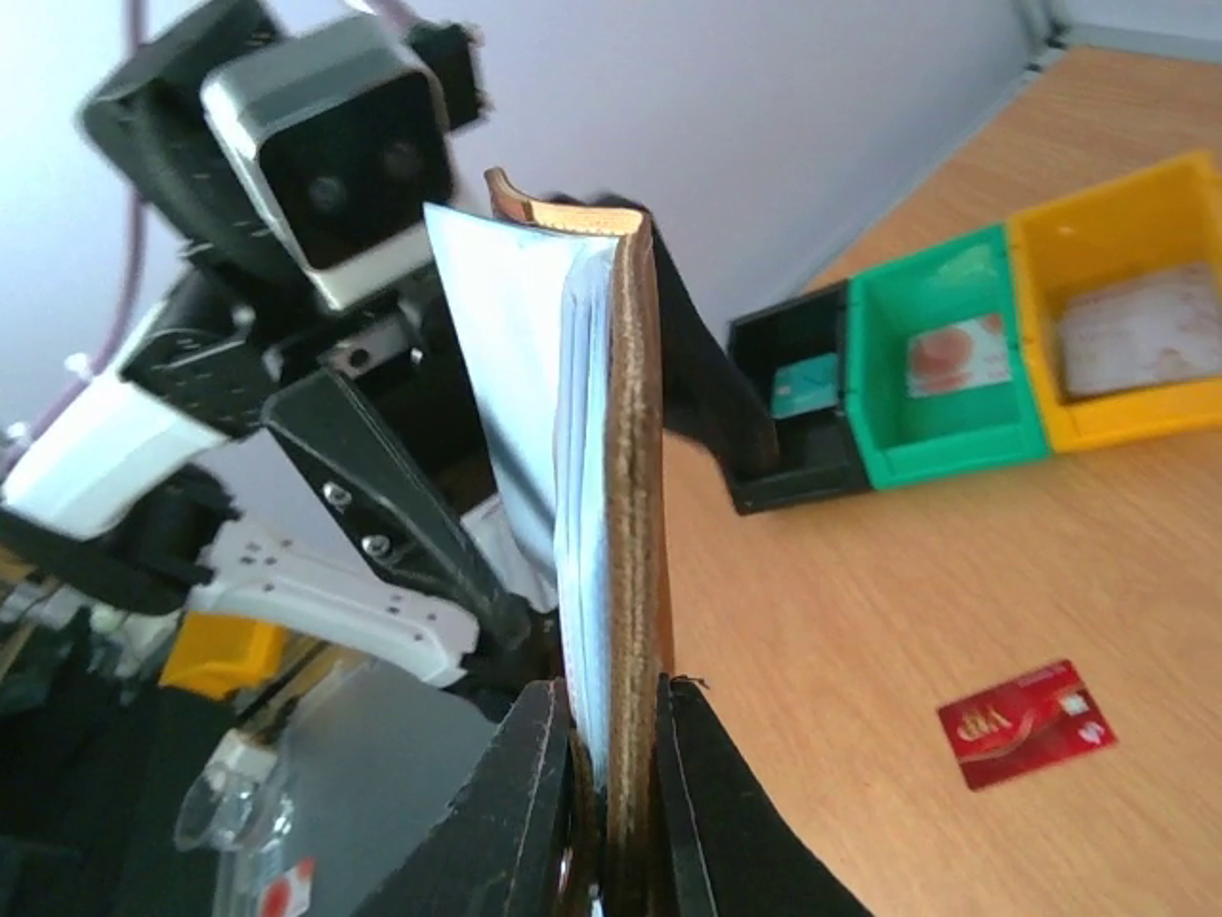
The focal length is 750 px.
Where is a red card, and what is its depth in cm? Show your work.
Location: (1037, 721)
Opposite edges: (956, 754), (1092, 699)
Span in the image = √((1092 − 956)² + (754 − 699)²) = 147 px
Real span ≈ 8.3 cm
Depth = focal length × real span / span in the image = 750 × 8.3 / 147 = 42.3 cm
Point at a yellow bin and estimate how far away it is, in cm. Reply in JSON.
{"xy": [1152, 220], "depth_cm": 50.8}
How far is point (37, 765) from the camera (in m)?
4.017
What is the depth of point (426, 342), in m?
0.204
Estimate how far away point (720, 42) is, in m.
0.696
